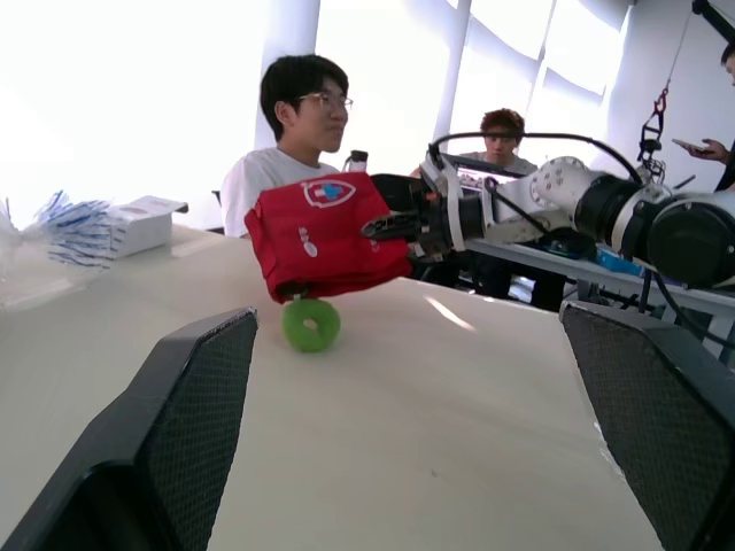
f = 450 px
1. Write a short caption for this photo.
Robot arm holding a red bag over a table
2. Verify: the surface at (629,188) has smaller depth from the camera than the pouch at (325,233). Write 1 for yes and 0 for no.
1
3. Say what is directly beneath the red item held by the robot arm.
A round green object is directly beneath the red item.
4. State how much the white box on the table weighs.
The photo can't show how much the white box weighs, so I can't tell.
